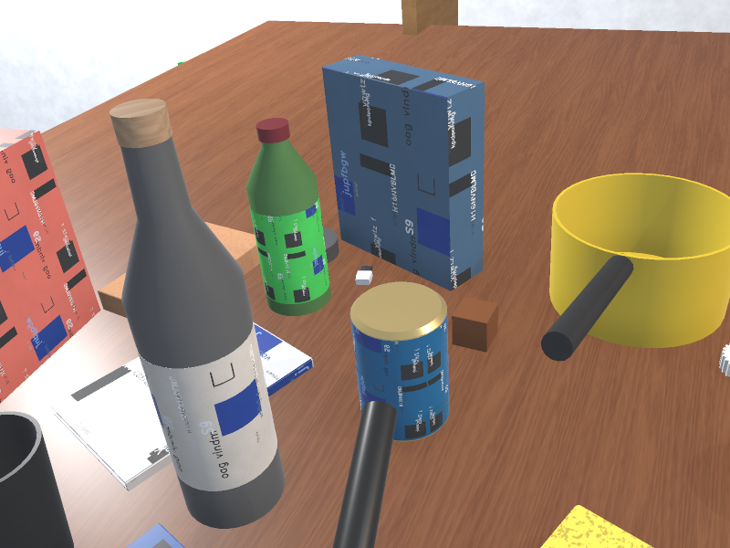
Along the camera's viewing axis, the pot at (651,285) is 611 mm out.
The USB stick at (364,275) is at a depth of 775 mm.
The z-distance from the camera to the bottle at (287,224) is 677 mm.
